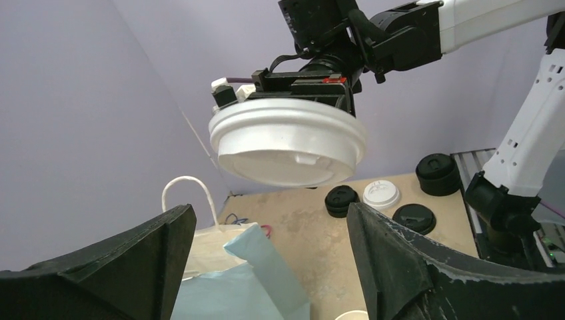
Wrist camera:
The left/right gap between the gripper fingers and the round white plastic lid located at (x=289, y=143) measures 0.01 m right.
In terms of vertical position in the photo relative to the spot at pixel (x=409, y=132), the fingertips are further down.
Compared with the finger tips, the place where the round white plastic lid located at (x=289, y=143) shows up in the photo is higher.
